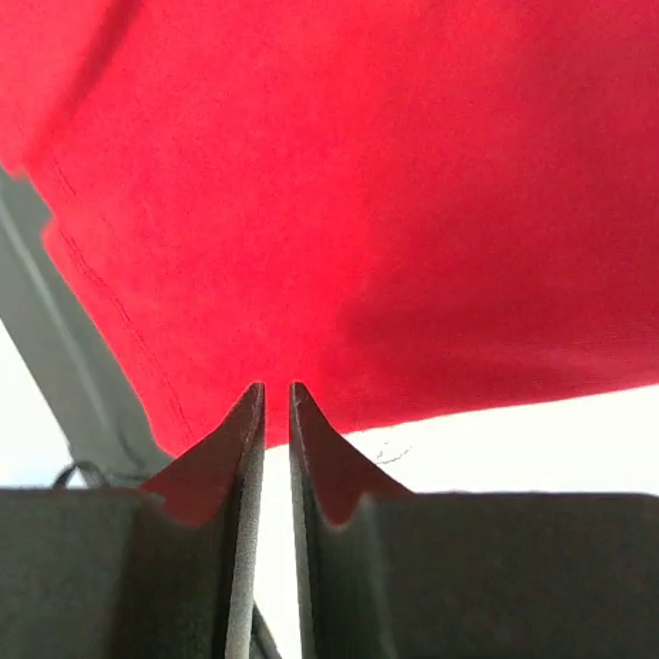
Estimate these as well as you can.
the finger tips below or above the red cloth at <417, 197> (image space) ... Below.
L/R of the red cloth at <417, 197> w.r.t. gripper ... Right.
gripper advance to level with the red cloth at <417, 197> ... 3cm.
